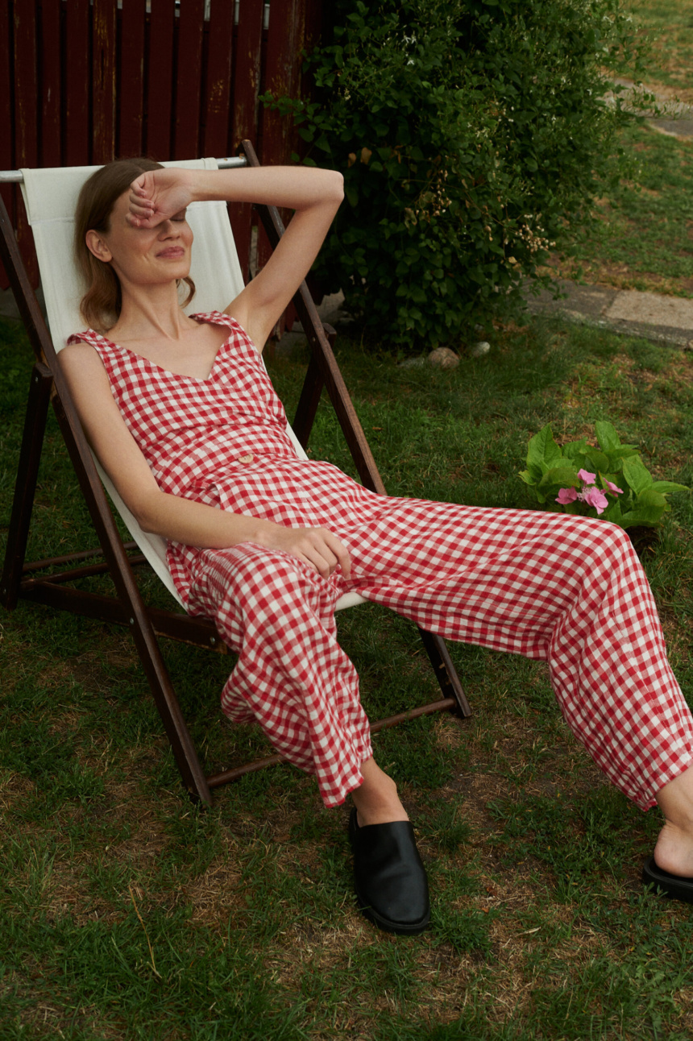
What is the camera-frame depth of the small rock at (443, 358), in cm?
476.6
